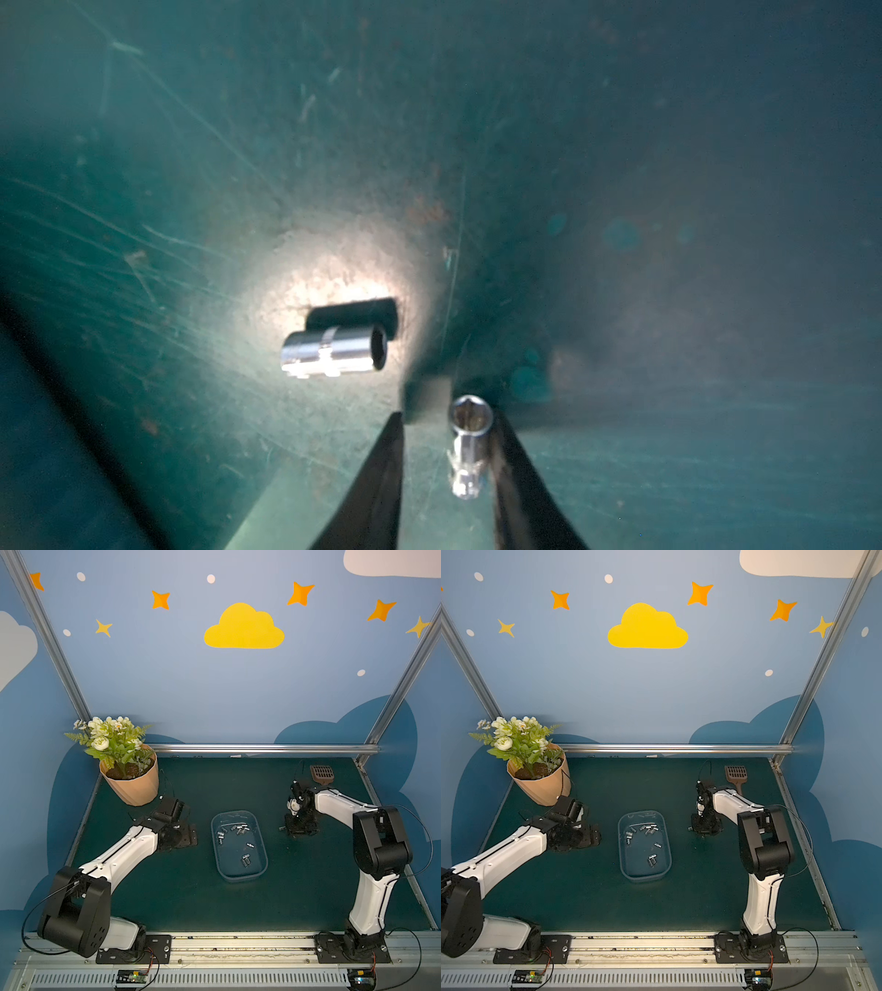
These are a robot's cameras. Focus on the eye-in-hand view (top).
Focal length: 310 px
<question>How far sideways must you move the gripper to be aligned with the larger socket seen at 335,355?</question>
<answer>27 millimeters to the left</answer>
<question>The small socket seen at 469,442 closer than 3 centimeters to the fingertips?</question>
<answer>yes</answer>
